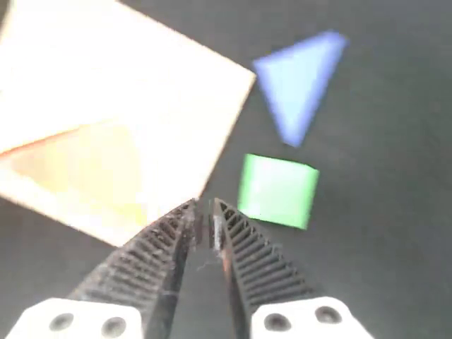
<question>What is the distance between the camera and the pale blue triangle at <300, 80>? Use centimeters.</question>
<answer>17.9</answer>
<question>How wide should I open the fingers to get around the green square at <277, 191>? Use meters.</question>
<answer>0.046</answer>
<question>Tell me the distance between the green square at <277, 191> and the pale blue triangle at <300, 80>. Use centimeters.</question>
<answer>6.3</answer>
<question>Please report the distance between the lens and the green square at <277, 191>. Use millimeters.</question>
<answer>184</answer>
